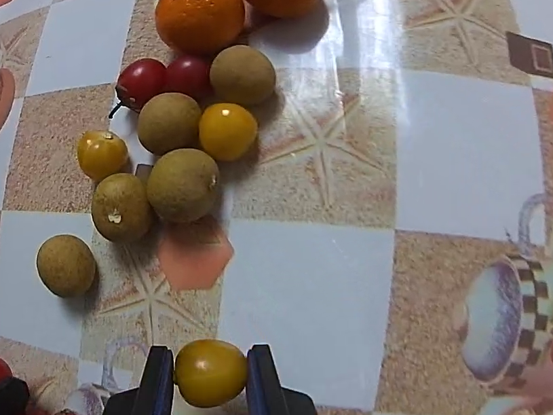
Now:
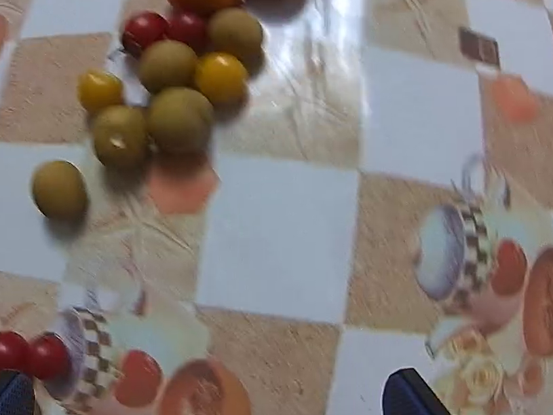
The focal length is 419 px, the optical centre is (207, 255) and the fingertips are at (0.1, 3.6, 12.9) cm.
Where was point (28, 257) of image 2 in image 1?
[47, 331]
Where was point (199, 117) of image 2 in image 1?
[200, 182]
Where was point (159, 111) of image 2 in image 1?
[154, 181]
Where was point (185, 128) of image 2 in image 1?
[184, 197]
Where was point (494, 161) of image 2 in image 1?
out of view
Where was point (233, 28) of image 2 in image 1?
[235, 70]
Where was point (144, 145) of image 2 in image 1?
[146, 216]
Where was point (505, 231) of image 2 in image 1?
out of view
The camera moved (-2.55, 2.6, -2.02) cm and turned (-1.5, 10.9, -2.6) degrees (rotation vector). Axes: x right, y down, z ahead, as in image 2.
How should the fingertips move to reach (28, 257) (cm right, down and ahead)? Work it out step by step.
Match in image 1: (47, 331)
Lens distortion: noticeable, but triangulation still works here
With the camera's turn undone = (47, 331) rotated by (1.5, -10.9, 2.6) degrees = (-55, 317)
Parallax in x = -55 - 28 = -83 px
Pixels from centre = -55 - 207 = -262 px
Depth = (focal length · move right - pixels from centre · move ahead) / parallax = (419 · (-2.55) - (-262) · (-2.02)) / (-83) = (-1068.45 - 529.24) / (-83) = -1597.69 / (-83) = 19.2 cm
Right of the camera ≈ -8.8 cm
Down from the camera ≈ 0.1 cm
From the fingertips = (right, down, depth) - fingertips = (-8.8, 0.1, 19.2) - (0.1, 3.6, 12.9) = (-8.9, -3.5, 6.3) cm
Between the fingers? no
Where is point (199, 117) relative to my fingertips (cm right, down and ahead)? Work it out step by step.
Match in image 1: (200, 182)
Lens distortion: small
With the camera's turn undone = (200, 182) rotated by (1.5, -10.9, 2.6) degrees = (123, 167)
Parallax in x = 123 - 199 = -76 px
Pixels from centre = 123 - 207 = -84 px
Depth = (focal length · move right - pixels from centre · move ahead) / parallax = (419 · (-2.55) - (-84) · (-2.02)) / (-76) = (-1068.45 - 169.68) / (-76) = -1238.13 / (-76) = 16.3 cm
Right of the camera ≈ -0.3 cm
Down from the camera ≈ -5.6 cm
From the fingertips = (right, down, depth) - fingertips = (-0.3, -5.6, 16.3) - (0.1, 3.6, 12.9) = (-0.4, -9.2, 3.4) cm
Between the fingers? no
